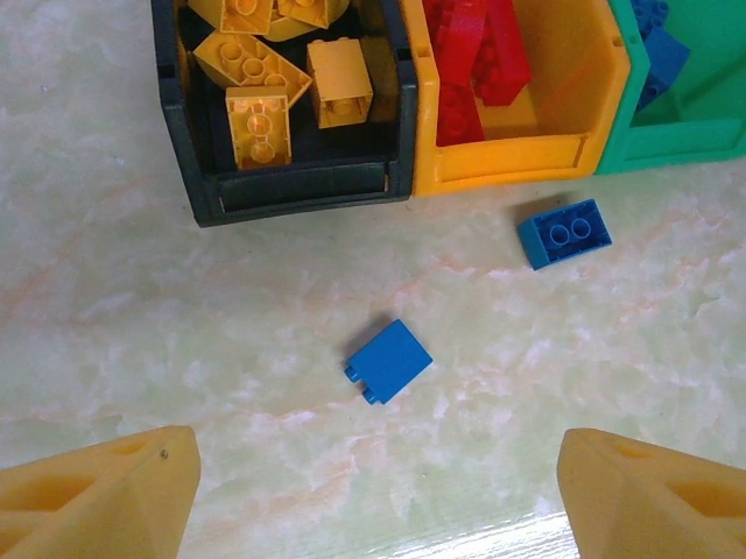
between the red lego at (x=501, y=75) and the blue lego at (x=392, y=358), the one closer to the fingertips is the blue lego.
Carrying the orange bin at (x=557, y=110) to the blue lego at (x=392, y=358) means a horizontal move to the left in the frame.
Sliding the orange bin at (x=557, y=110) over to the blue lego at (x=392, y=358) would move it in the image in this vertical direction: down.
